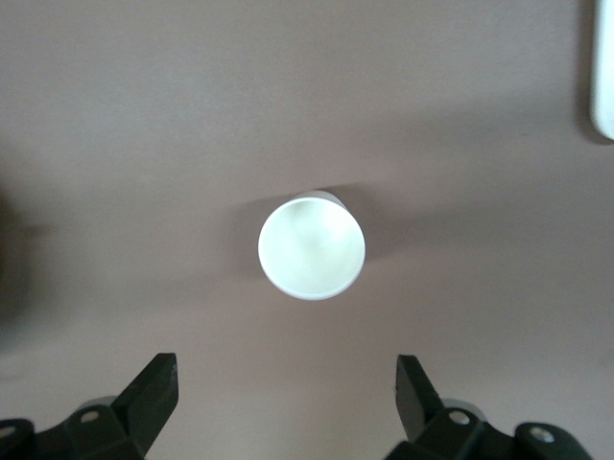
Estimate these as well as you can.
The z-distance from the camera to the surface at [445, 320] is 37.4 cm.
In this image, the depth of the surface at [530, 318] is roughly 37.2 cm.
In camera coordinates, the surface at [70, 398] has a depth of 41.4 cm.
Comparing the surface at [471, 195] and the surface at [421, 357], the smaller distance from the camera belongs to the surface at [471, 195].
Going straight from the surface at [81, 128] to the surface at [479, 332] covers 42.5 cm.
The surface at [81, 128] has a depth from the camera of 32.6 cm.
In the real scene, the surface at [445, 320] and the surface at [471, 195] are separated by 12.9 cm, point to point.
